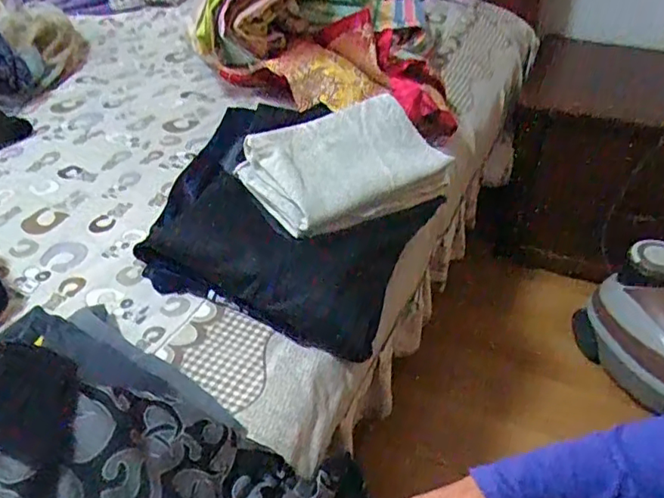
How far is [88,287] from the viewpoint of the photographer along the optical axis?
714 mm

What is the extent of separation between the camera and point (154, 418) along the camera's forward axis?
0.499 metres

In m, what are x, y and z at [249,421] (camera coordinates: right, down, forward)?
(-0.083, 0.175, 0.583)

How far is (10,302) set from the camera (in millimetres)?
680

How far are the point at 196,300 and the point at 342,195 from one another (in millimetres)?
218

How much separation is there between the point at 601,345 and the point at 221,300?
81.9cm

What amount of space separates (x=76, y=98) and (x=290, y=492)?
887 millimetres

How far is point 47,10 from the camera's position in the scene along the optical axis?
1.245m

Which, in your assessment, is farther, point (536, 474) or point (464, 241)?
point (464, 241)

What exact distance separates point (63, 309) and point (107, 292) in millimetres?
52

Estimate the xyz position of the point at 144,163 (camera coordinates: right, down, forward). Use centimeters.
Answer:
(-30.1, -13.7, 92.0)

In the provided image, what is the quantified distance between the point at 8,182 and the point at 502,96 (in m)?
1.037

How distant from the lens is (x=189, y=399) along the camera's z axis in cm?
54.6

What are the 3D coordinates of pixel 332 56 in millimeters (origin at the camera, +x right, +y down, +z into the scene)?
(1, -341, 1015)

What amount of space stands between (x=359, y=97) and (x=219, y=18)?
11.18 inches

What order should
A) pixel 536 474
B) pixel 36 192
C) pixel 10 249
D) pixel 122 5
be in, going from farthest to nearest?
pixel 122 5 > pixel 36 192 > pixel 10 249 > pixel 536 474

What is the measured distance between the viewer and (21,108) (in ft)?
3.366

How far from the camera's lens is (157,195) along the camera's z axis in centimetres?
83.3

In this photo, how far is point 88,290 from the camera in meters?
0.710

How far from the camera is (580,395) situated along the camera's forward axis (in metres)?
1.242

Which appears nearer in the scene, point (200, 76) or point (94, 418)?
point (94, 418)

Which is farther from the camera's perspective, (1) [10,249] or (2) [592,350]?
(2) [592,350]

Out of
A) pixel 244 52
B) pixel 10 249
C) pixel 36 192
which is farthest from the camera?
pixel 244 52
